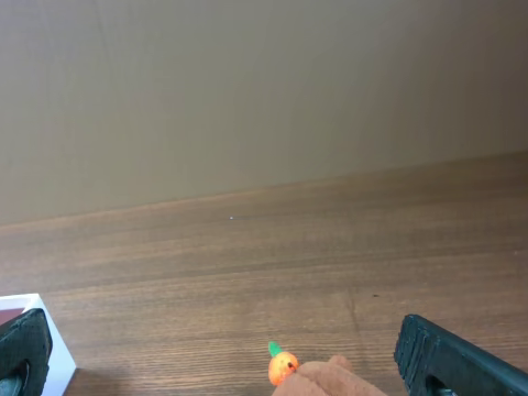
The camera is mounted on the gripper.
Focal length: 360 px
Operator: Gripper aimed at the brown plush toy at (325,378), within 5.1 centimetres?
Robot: nope
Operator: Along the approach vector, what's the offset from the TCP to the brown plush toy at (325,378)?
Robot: ~6.7 centimetres
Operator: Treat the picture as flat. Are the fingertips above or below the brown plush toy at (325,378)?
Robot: above
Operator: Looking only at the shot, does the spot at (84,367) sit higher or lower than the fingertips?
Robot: lower
